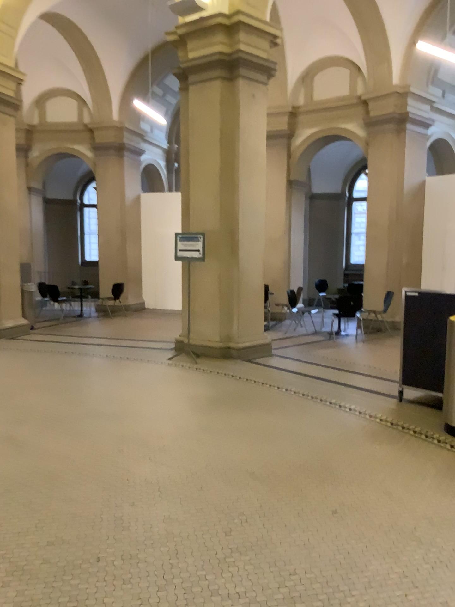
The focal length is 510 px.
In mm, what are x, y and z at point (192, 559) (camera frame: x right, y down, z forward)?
(-183, 1289, 2547)

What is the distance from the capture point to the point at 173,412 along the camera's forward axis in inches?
189

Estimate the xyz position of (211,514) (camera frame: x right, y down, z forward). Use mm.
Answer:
(-102, 1239, 2967)

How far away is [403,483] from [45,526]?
224 centimetres

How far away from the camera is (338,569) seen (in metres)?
2.49

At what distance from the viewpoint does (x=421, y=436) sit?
4219 mm

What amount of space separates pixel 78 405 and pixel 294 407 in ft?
6.86

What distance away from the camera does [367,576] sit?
8.00 ft

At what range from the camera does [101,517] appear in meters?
2.93

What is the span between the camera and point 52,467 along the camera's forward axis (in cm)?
358

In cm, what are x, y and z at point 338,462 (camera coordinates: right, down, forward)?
(80, 117, 370)

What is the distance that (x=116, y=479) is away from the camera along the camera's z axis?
11.2ft

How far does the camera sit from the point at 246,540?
8.89 ft

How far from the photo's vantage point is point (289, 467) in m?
3.61
